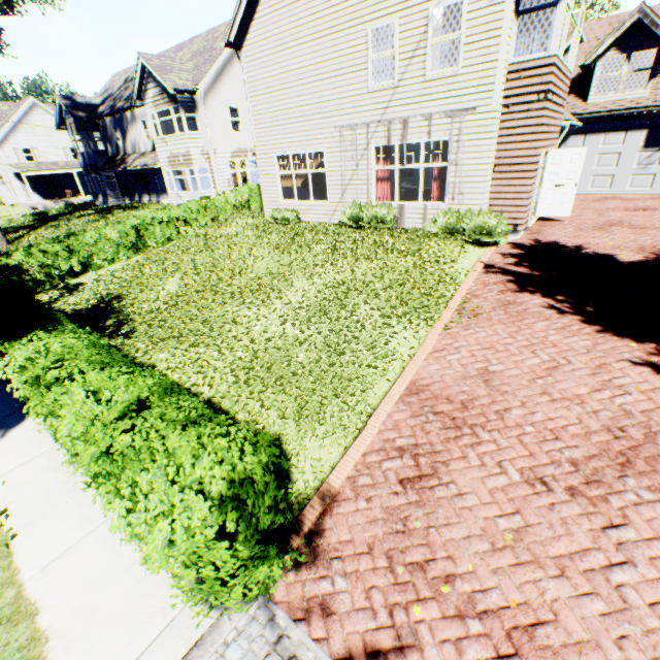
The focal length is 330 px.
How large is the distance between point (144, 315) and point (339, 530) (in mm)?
8362

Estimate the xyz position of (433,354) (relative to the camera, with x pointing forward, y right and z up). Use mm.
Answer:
(6457, 2028, -474)

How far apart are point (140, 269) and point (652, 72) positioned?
22.6m

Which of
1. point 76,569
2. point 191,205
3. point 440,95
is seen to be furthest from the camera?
point 191,205

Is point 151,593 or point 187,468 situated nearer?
point 187,468

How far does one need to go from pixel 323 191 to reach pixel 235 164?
18722 millimetres

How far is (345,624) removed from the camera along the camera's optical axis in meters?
3.26

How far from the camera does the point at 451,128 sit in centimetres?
1016

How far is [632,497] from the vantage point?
383cm

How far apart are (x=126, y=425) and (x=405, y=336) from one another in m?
5.33

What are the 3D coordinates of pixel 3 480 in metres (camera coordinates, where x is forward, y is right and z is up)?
(5.03, -4.97, -2.29)

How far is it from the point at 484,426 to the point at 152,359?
7042 millimetres

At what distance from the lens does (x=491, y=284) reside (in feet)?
27.7

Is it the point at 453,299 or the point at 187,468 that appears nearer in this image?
the point at 187,468

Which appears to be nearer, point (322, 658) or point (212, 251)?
point (322, 658)

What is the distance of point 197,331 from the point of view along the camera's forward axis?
330 inches

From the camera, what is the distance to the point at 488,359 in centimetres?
611

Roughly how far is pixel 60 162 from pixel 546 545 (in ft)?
190

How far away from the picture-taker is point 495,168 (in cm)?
1035

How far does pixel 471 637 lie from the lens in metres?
3.04

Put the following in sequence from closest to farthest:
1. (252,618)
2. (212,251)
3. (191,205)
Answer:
(252,618), (212,251), (191,205)

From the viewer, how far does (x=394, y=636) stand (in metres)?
3.13

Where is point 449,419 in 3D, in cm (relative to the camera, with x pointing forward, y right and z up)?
(512, 185, -139)
